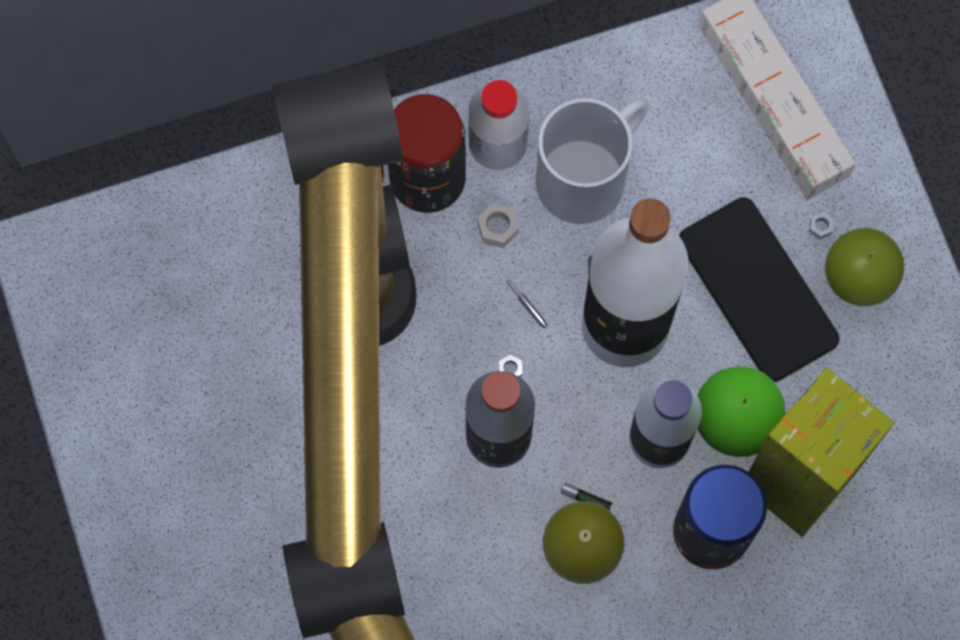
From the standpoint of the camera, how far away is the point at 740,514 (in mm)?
1872

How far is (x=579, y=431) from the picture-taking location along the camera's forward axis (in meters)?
2.02

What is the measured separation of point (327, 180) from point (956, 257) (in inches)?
53.96

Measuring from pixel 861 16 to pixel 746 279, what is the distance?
0.91m

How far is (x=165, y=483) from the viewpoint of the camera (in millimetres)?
2002

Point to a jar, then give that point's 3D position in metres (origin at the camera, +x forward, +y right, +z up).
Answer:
[429,154], at (1.944, -0.042, 0.136)

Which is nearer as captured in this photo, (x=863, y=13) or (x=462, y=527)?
(x=462, y=527)

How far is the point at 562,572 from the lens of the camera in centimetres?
194.0

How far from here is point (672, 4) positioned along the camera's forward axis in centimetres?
285.6

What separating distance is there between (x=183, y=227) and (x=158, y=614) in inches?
13.34

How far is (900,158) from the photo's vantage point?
6.827ft

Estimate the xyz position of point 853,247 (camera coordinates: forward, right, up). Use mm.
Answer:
(1997, 316, 61)

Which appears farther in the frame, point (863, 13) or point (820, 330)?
point (863, 13)

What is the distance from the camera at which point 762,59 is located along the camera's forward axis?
6.777 feet

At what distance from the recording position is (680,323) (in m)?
2.04

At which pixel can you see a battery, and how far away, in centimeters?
(584, 495), 198.9 centimeters

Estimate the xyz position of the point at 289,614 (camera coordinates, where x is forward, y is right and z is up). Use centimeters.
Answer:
(197.2, -15.9, -24.6)

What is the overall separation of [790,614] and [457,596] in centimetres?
27.8

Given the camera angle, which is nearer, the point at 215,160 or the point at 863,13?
the point at 215,160
